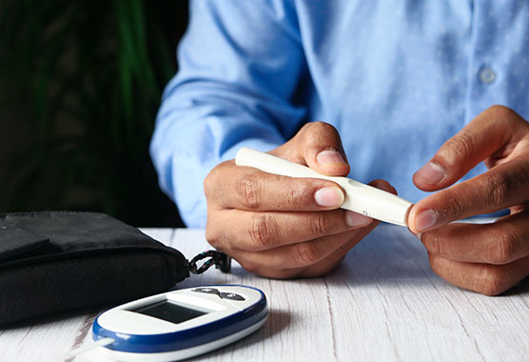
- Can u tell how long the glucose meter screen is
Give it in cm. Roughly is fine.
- 4 cm.
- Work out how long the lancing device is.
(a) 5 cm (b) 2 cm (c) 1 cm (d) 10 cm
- d
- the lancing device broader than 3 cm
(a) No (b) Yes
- a
